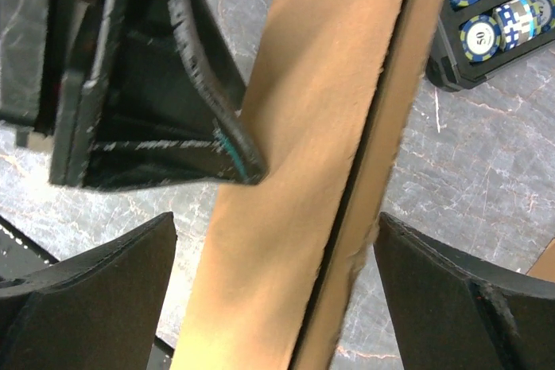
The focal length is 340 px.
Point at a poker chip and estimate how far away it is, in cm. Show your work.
Position in the image: (481, 32)
Edge pixels: (475, 17), (487, 59)
Span in the image = √((487 - 475)² + (59 - 17)²) = 44 px
Physical span ≈ 3.9 cm
Distance = focal length × physical span / span in the image = 340 × 3.9 / 44 = 30.1 cm
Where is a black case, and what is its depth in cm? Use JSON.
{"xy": [456, 75], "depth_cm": 30.7}
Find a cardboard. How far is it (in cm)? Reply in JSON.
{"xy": [292, 226], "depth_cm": 17.0}
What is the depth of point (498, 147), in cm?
38.2
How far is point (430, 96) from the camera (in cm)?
36.5
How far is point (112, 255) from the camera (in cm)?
9.4
